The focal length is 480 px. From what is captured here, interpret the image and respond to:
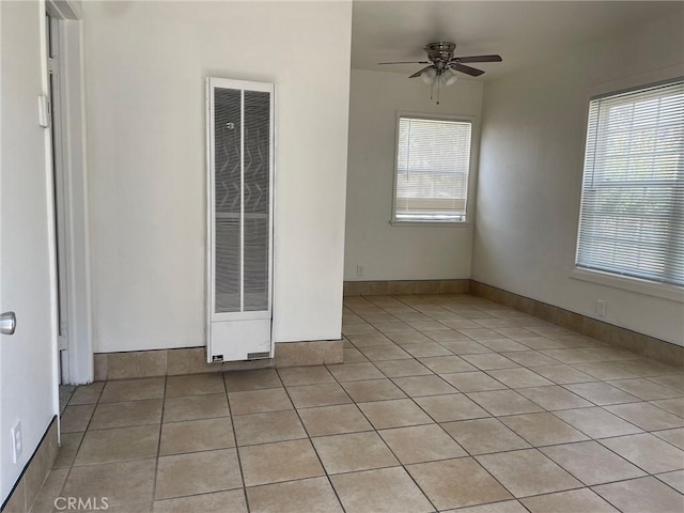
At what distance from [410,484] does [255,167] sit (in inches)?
78.0

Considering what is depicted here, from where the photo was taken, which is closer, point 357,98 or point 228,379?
point 228,379

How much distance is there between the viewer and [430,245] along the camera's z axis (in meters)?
6.05

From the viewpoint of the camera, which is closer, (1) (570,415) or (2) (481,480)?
(2) (481,480)

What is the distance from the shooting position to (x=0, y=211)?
1548 mm

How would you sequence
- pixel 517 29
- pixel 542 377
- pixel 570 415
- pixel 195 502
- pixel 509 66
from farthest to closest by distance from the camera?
1. pixel 509 66
2. pixel 517 29
3. pixel 542 377
4. pixel 570 415
5. pixel 195 502

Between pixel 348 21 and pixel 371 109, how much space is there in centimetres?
240

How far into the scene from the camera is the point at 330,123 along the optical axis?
3293 mm

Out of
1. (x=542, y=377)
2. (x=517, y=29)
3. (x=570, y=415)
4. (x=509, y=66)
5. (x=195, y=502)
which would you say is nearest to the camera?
(x=195, y=502)

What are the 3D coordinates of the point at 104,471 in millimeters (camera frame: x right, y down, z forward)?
(-1019, 923, 2061)

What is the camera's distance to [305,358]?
3428 mm

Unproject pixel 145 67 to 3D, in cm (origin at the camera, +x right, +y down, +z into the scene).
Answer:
(-119, -114, 291)

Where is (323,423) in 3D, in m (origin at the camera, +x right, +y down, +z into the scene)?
(-0.10, 0.89, 2.57)

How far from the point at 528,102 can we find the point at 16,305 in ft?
16.7

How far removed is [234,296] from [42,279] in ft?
4.03

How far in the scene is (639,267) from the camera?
3.96 metres

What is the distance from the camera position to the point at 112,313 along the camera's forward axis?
3.04 meters

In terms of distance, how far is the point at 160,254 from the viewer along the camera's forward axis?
307 cm

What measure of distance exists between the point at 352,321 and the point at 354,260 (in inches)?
49.1

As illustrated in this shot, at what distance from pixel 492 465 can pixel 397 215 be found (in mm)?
3948

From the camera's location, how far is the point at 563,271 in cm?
472

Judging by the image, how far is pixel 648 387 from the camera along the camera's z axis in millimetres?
3227
